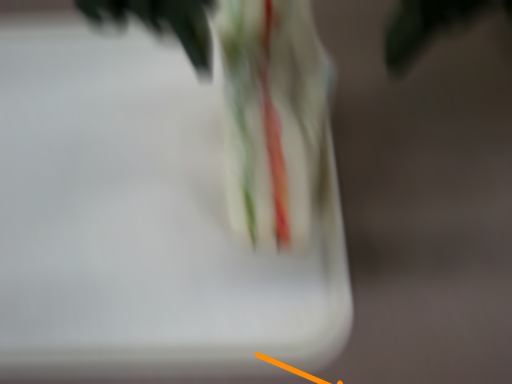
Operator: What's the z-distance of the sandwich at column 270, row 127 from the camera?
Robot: Around 0.165 metres.
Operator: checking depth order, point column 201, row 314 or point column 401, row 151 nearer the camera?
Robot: I'd say point column 201, row 314.
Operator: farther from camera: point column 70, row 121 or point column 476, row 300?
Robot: It would be point column 70, row 121.
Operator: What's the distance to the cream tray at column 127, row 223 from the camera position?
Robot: Depth: 0.212 metres.
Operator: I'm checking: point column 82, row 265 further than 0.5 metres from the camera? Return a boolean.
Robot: False
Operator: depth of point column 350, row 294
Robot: I'd say 0.194 metres.
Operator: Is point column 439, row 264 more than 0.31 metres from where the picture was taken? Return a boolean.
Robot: False
